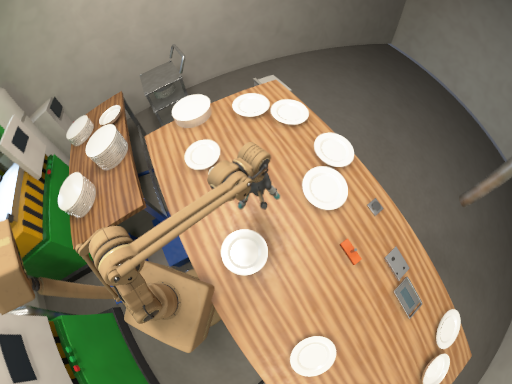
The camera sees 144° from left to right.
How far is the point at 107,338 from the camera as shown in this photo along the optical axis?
1082mm

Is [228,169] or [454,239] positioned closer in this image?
[228,169]

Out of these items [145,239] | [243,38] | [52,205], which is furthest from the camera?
[243,38]

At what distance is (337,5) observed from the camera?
2502mm

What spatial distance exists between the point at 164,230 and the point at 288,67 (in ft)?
11.589

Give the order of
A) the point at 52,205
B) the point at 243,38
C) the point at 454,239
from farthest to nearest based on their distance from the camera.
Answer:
the point at 243,38 → the point at 454,239 → the point at 52,205

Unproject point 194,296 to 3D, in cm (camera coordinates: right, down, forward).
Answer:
(-25.4, 43.2, 73.9)

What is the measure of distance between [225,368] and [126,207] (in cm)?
158.0

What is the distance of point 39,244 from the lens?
95.8 centimetres

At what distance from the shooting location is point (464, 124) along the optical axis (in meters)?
2.597

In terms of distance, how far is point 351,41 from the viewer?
11.459 feet

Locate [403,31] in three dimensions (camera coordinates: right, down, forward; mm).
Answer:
(4194, -4564, 3385)

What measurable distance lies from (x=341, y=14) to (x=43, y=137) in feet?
17.751

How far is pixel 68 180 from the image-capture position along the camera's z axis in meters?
1.077

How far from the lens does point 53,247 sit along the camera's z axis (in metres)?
1.075

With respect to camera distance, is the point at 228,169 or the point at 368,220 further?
the point at 368,220

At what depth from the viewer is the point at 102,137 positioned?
3.856ft

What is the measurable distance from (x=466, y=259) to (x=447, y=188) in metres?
1.041

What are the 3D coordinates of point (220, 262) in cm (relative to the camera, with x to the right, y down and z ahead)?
(-16.7, 33.2, 91.0)

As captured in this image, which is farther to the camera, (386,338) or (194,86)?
(194,86)

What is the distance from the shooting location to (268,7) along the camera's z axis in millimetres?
2202

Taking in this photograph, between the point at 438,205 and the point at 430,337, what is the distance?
1.957 m

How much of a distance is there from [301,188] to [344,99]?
236.4 cm
